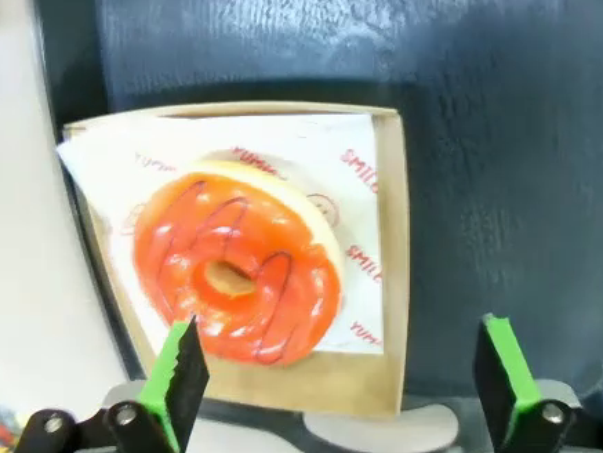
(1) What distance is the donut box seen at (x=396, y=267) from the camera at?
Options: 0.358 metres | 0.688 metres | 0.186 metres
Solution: 0.186 metres
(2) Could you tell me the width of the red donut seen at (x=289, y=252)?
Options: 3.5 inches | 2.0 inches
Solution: 3.5 inches
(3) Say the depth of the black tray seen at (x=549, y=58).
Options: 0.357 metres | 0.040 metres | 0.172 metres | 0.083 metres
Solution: 0.172 metres
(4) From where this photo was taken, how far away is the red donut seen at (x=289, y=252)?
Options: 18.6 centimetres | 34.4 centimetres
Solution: 18.6 centimetres
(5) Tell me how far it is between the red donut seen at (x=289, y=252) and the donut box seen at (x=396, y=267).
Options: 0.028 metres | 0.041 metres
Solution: 0.041 metres
